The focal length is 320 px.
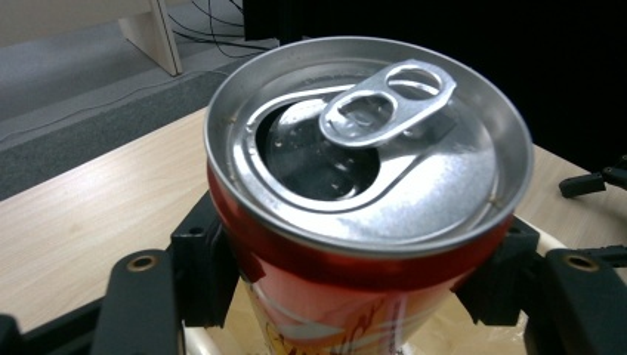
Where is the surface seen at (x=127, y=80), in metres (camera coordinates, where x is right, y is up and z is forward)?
(-0.942, 0.493, 1.618)

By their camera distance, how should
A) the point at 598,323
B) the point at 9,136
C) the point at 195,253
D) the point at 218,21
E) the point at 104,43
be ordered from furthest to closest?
1. the point at 218,21
2. the point at 104,43
3. the point at 9,136
4. the point at 195,253
5. the point at 598,323

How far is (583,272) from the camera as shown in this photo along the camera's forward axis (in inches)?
2.48

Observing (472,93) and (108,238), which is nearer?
(472,93)

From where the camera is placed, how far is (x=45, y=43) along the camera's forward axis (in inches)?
70.56

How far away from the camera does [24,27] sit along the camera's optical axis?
1.157m

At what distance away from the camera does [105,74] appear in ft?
5.374

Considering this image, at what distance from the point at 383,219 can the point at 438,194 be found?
14mm

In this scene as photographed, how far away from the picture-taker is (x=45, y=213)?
1.076 ft

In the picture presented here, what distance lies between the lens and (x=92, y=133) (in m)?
1.350

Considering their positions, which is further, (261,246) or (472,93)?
(472,93)

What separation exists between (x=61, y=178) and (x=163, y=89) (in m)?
1.374

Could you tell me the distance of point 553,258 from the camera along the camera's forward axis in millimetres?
67

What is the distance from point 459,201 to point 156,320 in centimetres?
6.2

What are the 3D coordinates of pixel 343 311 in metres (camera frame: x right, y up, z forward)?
(0.006, -0.028, 0.068)

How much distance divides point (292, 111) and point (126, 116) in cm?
161.3

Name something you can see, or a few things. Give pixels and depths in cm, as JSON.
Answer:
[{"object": "light crumpled wrapper", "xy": [460, 335], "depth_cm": 24.9}]

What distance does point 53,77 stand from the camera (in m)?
1.591
